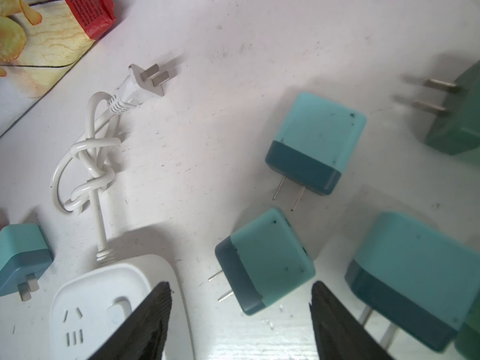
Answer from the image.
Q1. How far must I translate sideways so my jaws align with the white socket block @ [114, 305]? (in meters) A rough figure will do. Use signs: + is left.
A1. +0.08

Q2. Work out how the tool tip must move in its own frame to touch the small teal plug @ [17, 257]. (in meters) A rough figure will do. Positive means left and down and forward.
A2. +0.19, +0.05, +0.07

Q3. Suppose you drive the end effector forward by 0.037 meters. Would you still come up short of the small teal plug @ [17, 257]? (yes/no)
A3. Yes.

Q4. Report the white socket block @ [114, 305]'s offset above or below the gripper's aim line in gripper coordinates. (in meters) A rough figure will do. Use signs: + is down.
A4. +0.04

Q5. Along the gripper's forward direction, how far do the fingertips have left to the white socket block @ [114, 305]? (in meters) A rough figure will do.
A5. 0.02

